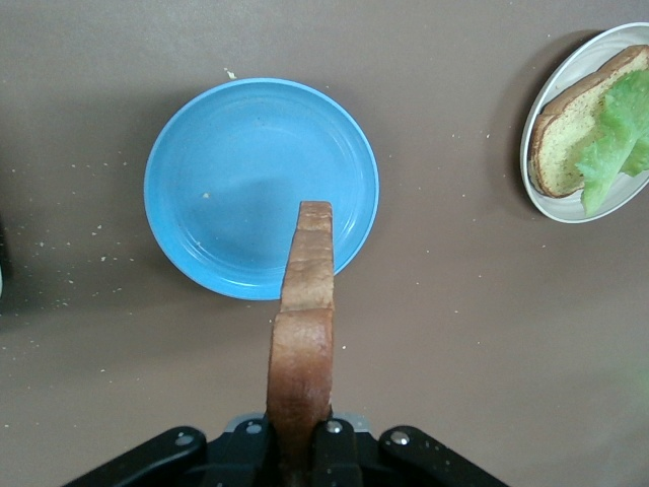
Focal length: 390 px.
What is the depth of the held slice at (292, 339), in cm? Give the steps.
Actual size ≈ 2.0 cm
Edge pixels: (271, 338), (333, 341)
Apparent size = √((333 - 271)² + (341 - 338)²) = 62 px
Depth = focal length × actual size / apparent size = 390 × 2.0 / 62 = 12.6 cm
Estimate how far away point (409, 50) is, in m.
0.336
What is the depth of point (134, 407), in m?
0.423
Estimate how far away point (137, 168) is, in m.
0.321
